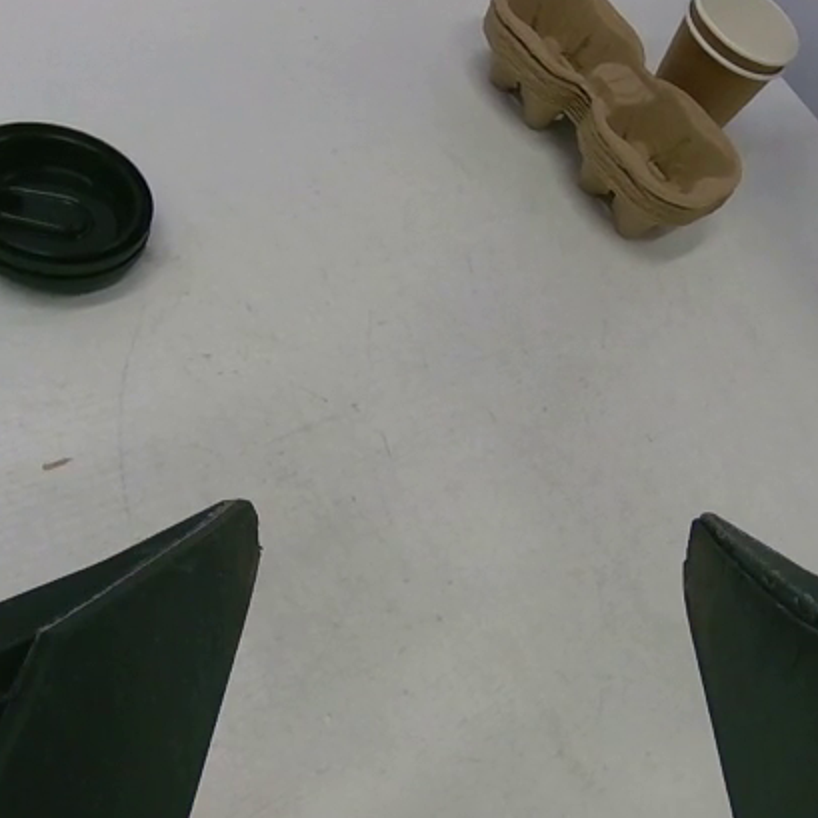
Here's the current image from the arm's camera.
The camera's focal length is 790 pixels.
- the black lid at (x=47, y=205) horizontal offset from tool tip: 224 millimetres left.
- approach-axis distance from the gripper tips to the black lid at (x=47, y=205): 253 millimetres.
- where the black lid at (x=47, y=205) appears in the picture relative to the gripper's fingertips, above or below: Above.
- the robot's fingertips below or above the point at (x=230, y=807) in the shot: Above.
